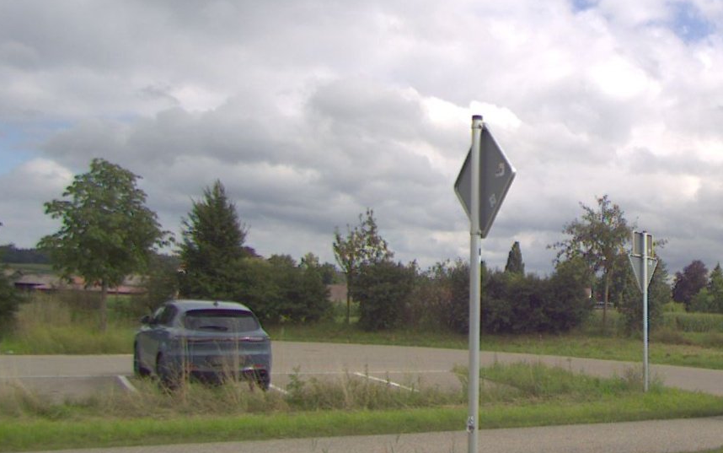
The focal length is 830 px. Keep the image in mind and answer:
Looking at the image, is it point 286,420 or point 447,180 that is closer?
point 447,180

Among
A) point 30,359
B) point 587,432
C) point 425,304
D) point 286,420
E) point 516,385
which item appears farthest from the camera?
point 425,304

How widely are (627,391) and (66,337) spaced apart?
52.3 ft

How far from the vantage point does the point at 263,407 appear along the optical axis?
13592mm

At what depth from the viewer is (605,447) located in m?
9.41

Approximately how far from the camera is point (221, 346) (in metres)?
14.7

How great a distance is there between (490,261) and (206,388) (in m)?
21.1

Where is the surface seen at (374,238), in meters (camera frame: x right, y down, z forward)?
(0.64, 0.47, 35.73)

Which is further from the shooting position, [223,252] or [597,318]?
[223,252]

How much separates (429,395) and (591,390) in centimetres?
317

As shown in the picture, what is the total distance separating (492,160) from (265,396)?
8.91m

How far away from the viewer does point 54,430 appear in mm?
10568

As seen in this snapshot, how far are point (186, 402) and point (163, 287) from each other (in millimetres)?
25965

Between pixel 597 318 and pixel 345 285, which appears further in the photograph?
pixel 345 285

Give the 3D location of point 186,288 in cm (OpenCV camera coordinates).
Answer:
(-724, 262, 3785)

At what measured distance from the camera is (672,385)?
1542cm

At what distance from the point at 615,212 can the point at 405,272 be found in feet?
29.6

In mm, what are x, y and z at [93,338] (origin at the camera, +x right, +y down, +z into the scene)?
(-7117, 3008, 24531)

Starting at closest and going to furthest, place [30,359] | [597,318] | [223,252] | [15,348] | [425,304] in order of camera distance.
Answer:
[30,359] < [15,348] < [597,318] < [425,304] < [223,252]

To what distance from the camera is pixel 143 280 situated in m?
39.9

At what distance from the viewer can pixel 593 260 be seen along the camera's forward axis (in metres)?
32.1

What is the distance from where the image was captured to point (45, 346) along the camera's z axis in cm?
2402

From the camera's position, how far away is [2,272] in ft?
93.6
